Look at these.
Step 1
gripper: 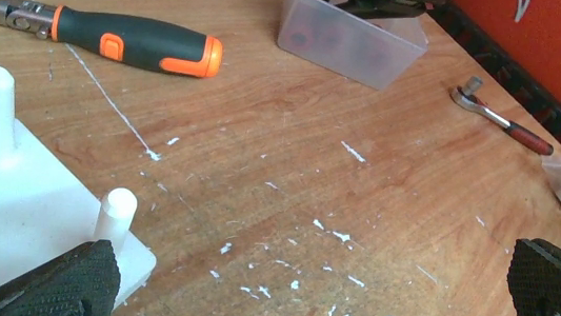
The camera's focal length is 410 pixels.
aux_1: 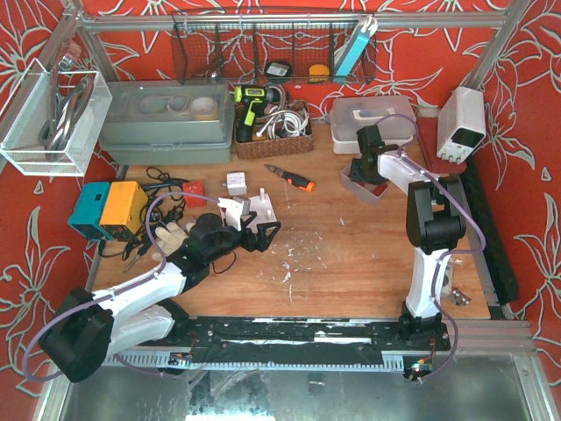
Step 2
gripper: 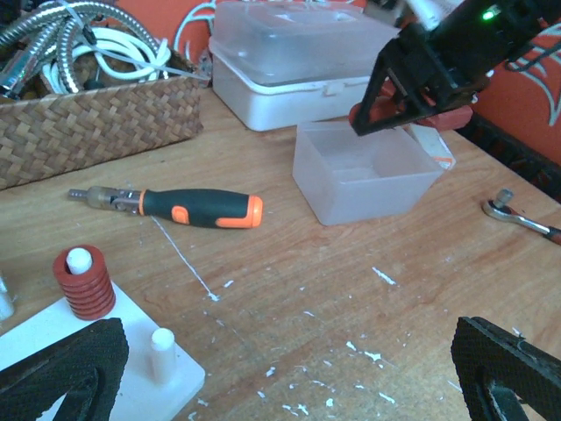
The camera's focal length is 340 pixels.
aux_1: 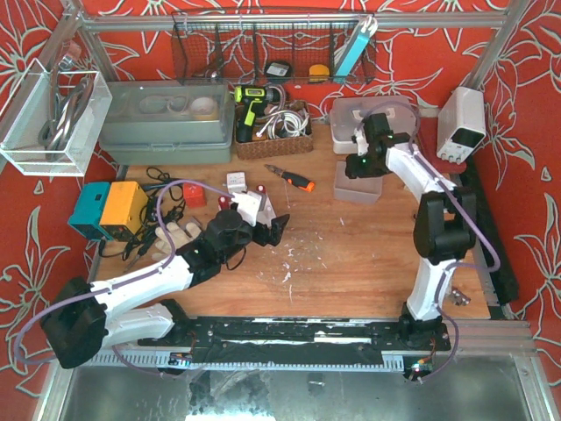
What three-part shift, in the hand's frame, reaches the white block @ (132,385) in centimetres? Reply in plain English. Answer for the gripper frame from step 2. Getting the fingertips onto the white block @ (132,385) requires moving 10.4 cm to the left, 12.7 cm down and 8.1 cm forward.
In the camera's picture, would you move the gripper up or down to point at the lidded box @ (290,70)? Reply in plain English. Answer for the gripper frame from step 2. In the gripper's camera frame, the direction toward the lidded box @ (290,70) is up.
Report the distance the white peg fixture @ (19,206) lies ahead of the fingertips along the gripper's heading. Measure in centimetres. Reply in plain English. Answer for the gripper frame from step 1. Projected onto the approach axis, the distance from the fingertips to the white peg fixture @ (19,206) comes to 9.0 cm.
